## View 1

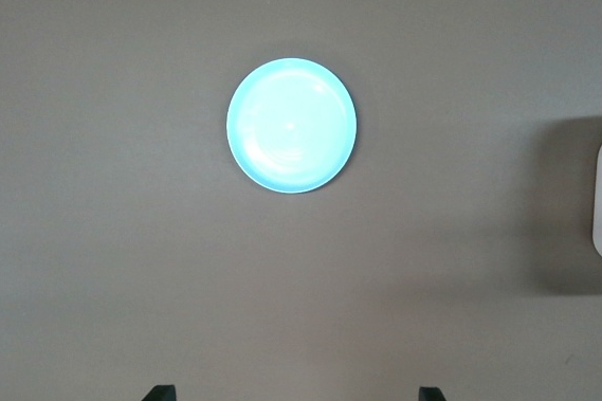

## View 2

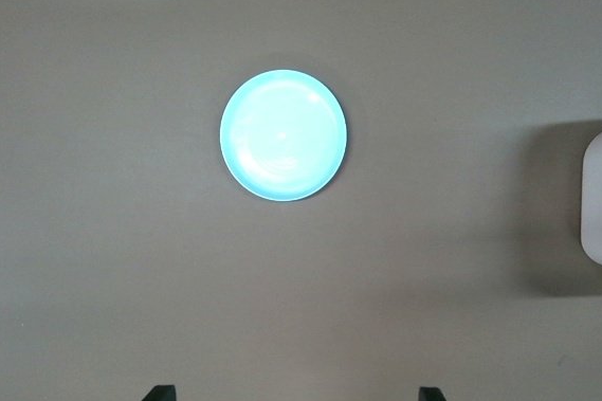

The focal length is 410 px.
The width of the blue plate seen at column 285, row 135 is 187 mm.
